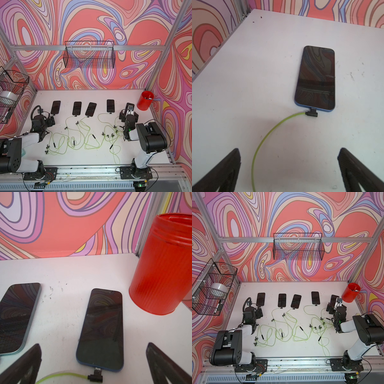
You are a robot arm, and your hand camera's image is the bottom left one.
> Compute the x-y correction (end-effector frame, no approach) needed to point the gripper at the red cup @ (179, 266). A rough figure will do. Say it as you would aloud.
One hundred twenty-six millimetres to the right, forty-two millimetres up
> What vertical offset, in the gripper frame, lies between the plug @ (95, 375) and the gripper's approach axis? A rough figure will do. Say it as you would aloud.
Seventy-five millimetres down
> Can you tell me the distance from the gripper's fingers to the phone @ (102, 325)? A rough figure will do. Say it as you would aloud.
One hundred one millimetres
